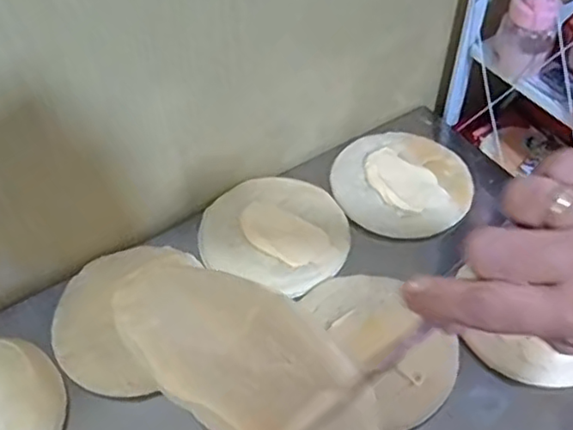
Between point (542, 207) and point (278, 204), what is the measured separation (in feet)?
2.117

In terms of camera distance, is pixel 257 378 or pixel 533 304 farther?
pixel 257 378

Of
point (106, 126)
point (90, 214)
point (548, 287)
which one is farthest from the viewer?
point (90, 214)

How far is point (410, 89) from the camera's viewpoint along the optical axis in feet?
3.304

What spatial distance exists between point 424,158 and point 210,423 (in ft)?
2.319

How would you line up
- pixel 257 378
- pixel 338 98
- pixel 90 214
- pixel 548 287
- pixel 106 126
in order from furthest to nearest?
pixel 338 98 > pixel 90 214 > pixel 106 126 > pixel 257 378 > pixel 548 287

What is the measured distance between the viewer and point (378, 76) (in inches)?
38.29

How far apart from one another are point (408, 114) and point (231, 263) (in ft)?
1.333

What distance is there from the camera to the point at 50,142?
2.212 feet

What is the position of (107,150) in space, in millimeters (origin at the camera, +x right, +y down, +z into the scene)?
(-202, -73, 715)

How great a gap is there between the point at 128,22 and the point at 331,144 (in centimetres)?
41.9

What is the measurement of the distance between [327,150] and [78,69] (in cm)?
44.3

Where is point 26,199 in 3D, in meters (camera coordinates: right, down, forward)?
(-0.296, -0.017, 0.722)

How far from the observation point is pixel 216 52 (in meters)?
0.743

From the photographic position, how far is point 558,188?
236mm

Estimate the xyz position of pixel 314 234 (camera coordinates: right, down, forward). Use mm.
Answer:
(38, 26, 848)

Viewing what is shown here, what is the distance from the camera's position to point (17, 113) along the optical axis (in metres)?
0.636

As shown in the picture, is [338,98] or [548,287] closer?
[548,287]

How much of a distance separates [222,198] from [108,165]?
18.3cm

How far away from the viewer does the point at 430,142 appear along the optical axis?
0.962m

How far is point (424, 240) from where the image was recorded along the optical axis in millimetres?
851

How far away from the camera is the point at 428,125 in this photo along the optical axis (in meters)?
1.025

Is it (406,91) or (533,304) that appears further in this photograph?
(406,91)
